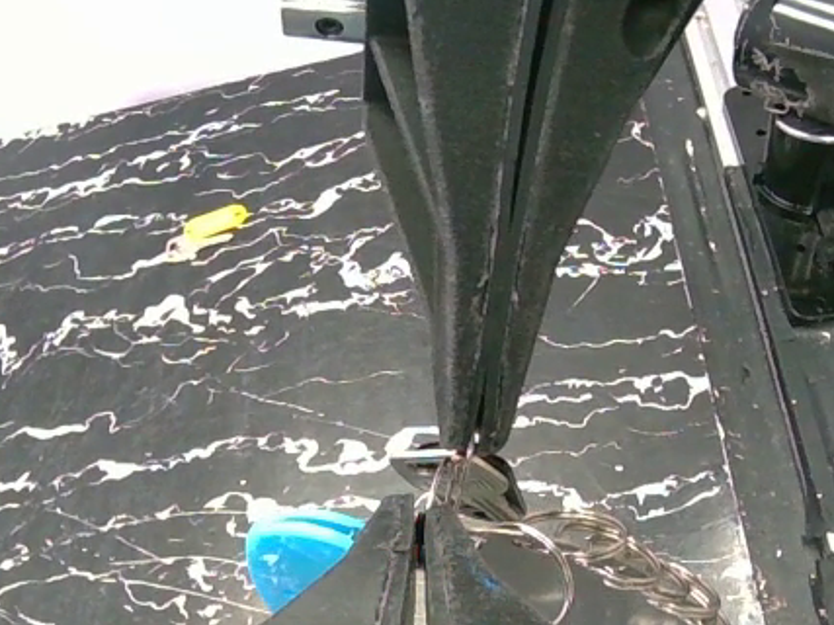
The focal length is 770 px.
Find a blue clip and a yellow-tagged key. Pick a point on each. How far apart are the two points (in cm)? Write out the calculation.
Blue clip: pixel (297, 545), depth ≈ 16.9 cm
Yellow-tagged key: pixel (202, 227), depth ≈ 57.9 cm
Gap in the image plane ≈ 22.7 cm
Depth gap = 57.9 - 16.9 = 41.0 cm
Total distance = √(gap in the image plane² + depth gap²) = √(22.7² + 41.0²) = 46.9 cm
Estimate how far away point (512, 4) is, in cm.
10.5
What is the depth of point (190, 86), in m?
0.70
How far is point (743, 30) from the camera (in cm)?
36.9
